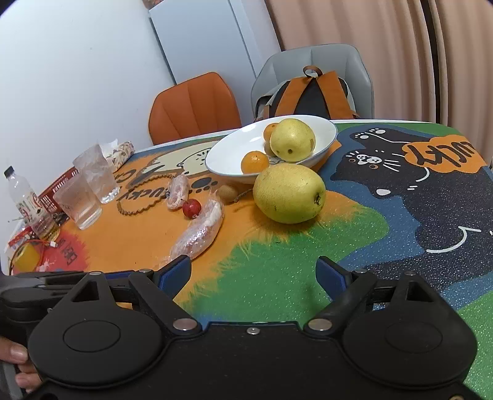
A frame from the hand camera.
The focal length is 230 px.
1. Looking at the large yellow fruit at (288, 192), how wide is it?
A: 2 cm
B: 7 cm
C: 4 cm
B: 7 cm
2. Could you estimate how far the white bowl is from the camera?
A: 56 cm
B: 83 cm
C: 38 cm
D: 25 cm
C: 38 cm
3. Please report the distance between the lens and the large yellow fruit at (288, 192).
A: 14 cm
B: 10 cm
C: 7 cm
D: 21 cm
D: 21 cm
